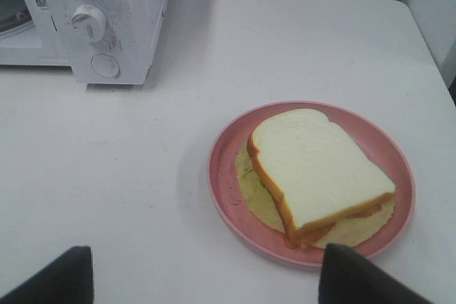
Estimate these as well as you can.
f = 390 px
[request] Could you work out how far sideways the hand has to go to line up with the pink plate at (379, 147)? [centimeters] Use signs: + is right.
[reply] +19.7
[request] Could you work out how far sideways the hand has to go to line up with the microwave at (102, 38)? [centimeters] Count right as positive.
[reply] -11.6
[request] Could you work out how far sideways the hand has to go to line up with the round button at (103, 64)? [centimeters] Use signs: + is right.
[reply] -12.2
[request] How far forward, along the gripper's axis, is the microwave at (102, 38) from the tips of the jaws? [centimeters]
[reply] 38.9
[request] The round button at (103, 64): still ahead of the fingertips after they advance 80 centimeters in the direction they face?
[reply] No
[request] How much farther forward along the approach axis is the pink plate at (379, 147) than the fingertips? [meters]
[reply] 0.309
